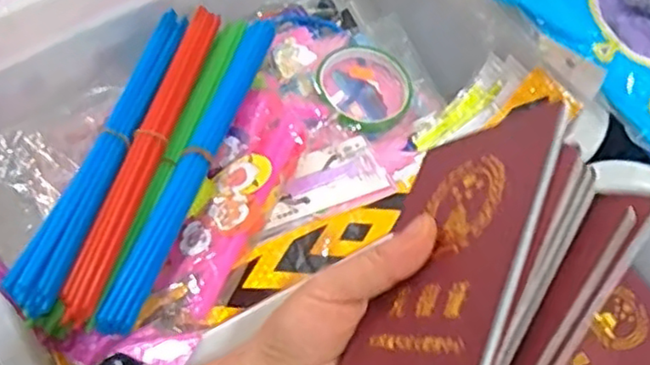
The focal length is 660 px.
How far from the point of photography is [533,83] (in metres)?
0.521

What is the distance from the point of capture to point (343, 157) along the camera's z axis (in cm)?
55.3

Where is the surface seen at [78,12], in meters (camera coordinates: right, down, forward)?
(-0.212, -0.147, 0.555)

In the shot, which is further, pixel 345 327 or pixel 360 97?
pixel 360 97

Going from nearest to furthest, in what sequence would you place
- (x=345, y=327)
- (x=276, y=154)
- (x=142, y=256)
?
(x=345, y=327), (x=142, y=256), (x=276, y=154)

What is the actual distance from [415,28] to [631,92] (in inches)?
10.07

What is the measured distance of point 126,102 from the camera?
1.673ft

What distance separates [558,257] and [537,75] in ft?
1.035

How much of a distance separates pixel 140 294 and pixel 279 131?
186mm

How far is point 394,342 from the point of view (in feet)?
0.874

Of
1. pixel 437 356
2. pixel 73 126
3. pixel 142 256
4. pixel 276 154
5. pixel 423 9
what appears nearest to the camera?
pixel 437 356

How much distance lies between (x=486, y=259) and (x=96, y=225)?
285 millimetres

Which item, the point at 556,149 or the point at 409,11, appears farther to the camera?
the point at 409,11

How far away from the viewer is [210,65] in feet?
1.853

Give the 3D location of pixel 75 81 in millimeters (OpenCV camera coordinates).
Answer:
(-230, -93, 590)

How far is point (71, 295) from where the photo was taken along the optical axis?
398mm

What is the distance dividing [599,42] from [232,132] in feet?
0.894

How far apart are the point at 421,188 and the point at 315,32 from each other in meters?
0.365

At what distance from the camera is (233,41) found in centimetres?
58.9

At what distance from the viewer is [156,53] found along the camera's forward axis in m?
0.556

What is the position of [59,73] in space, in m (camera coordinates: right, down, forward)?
(-0.238, -0.099, 0.575)

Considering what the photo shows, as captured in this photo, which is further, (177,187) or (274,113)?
(274,113)

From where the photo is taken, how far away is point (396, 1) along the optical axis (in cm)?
67.7
